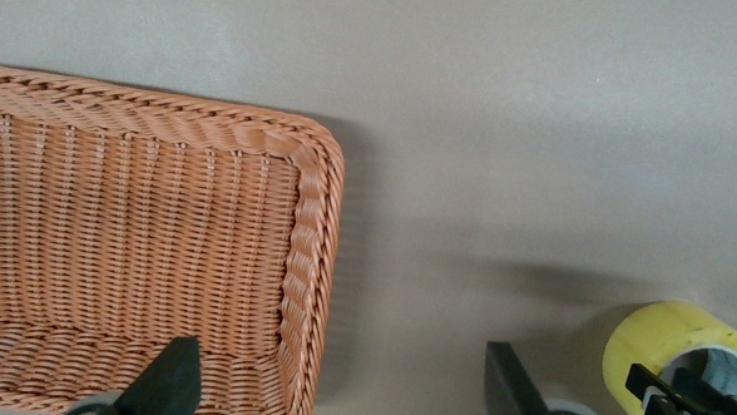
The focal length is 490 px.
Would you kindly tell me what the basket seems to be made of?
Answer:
It seems to be made of woven wicker or a similar plastic rattan.
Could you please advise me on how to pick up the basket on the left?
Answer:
Grip it gently but firmly by its thick rim and keep it level.
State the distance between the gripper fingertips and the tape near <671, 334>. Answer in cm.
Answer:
About 32.6cm
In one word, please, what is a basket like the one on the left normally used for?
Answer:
Storage
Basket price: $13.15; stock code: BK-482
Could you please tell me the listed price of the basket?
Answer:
It is $13.15.
